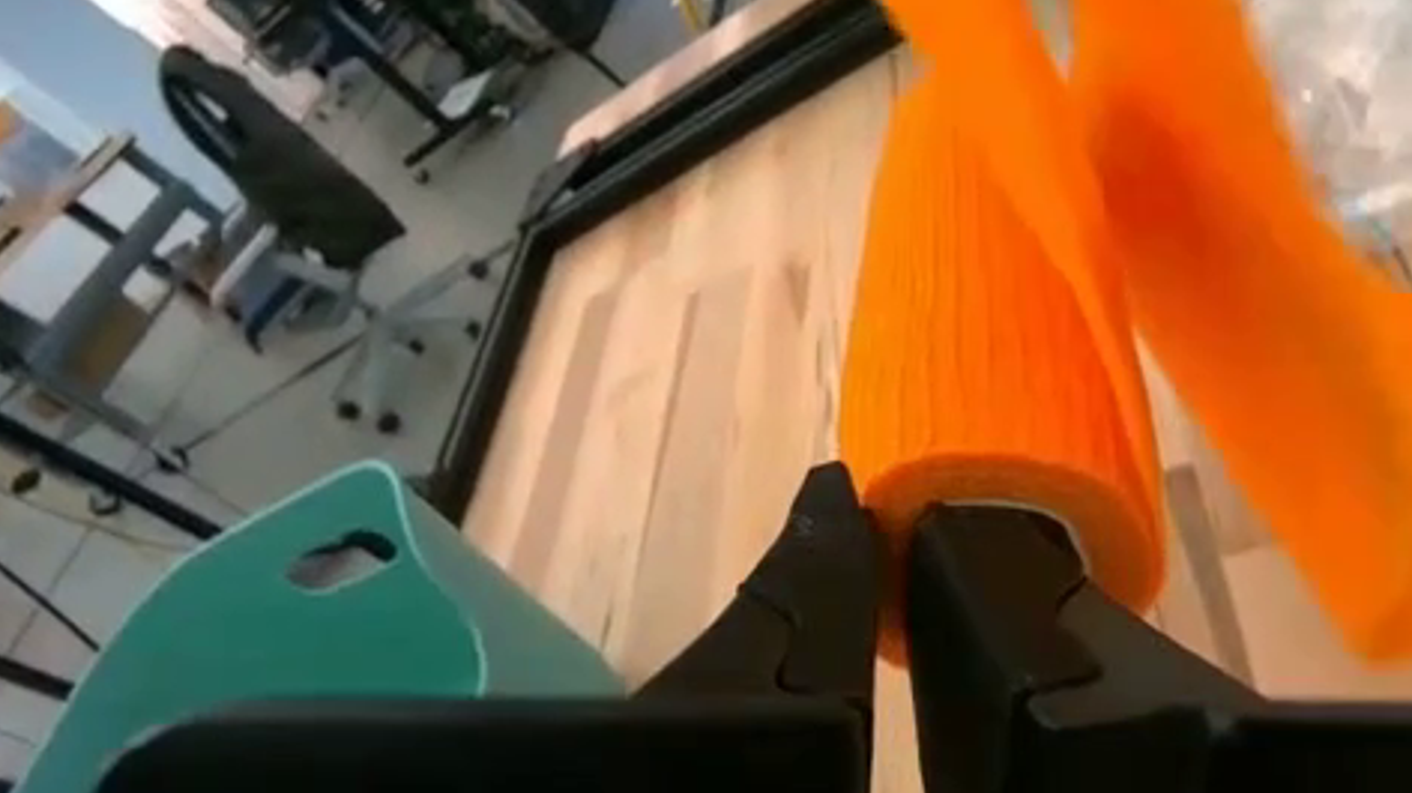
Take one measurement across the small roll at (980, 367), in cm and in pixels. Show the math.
Real size ≈ 3.0 cm
Edges: (841, 428), (1085, 323)
Apparent size = √((1085 − 841)² + (428 − 323)²) = 266 px
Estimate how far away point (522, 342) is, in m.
0.593
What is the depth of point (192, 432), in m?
4.135
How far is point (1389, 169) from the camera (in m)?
0.289
